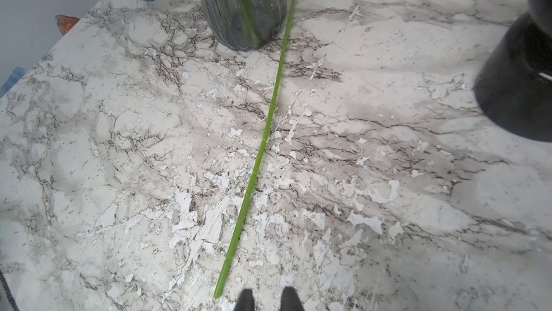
Nudge the black vase located at (x=535, y=82) a little leftward in the picture: are the loose stem located at (x=264, y=139) and the black vase located at (x=535, y=82) then further apart or closer together? Answer: closer together
Which is nearer the left edge of the frame, the loose stem located at (x=264, y=139) or the black vase located at (x=535, y=82)? Answer: the loose stem
In top-left-origin pixel coordinates, is the y of the black vase located at (x=535, y=82) minus the y of the loose stem located at (x=264, y=139) positive or negative? Answer: negative
